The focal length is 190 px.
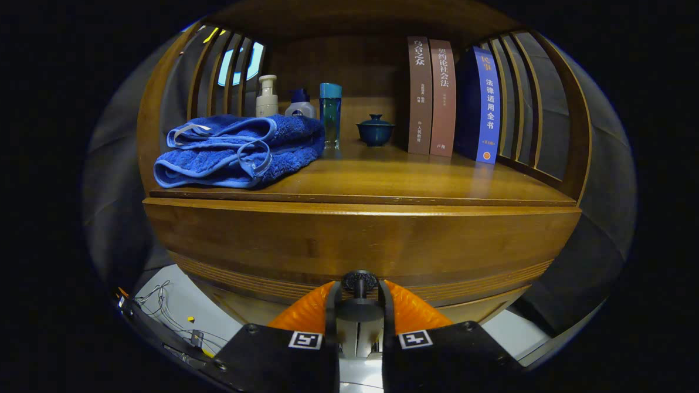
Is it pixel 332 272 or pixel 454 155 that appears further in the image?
pixel 454 155

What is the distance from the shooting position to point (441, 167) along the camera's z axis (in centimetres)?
20.3

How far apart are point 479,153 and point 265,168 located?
1.013 feet

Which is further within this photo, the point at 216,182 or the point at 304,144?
the point at 304,144

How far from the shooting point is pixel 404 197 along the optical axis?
119mm

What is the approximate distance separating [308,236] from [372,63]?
0.48 metres

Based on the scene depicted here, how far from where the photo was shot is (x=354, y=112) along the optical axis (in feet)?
1.36

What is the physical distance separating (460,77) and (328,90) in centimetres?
26.7

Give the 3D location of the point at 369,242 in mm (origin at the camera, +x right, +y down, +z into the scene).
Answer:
(12, 33, 116)

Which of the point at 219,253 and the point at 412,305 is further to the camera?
the point at 219,253

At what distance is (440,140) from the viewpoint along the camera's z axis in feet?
0.91

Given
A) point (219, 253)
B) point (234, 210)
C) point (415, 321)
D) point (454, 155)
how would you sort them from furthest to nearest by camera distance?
point (454, 155), point (219, 253), point (234, 210), point (415, 321)

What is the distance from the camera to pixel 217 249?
0.13 m

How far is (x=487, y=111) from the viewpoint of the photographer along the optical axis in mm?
222

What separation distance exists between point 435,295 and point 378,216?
0.311 ft

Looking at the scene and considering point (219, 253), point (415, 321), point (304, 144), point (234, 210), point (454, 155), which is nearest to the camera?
point (415, 321)

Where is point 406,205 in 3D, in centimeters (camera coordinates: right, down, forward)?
(3.6, 0.6, 11.7)

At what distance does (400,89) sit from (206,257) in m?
0.50

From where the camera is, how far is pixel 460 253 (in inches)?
4.54

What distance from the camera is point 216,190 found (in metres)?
0.13

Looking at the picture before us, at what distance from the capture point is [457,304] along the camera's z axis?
12.5 centimetres

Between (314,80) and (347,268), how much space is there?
0.48 meters

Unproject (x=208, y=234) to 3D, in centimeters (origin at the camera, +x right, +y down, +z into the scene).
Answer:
(-12.0, 3.5, 12.6)
